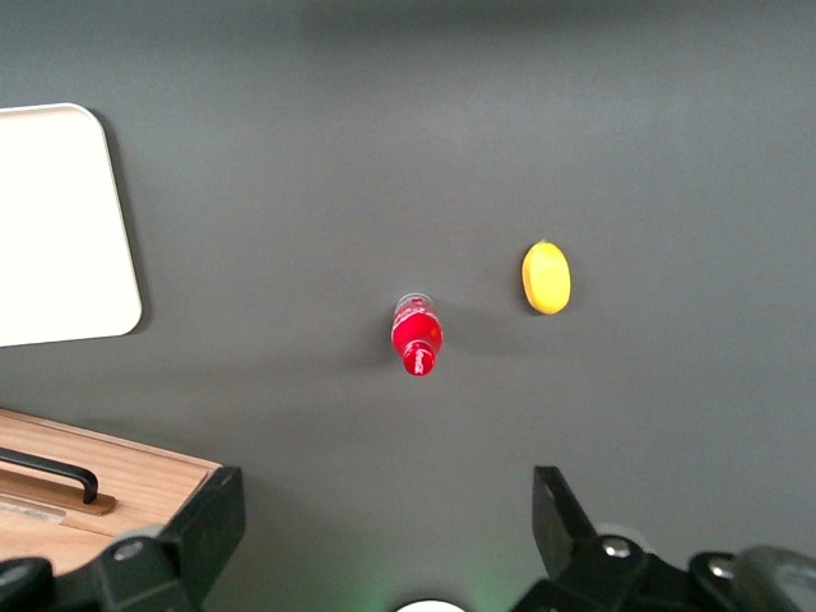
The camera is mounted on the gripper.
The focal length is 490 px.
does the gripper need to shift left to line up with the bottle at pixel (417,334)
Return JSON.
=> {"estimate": false}
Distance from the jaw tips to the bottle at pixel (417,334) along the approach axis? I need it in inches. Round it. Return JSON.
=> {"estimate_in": 12}
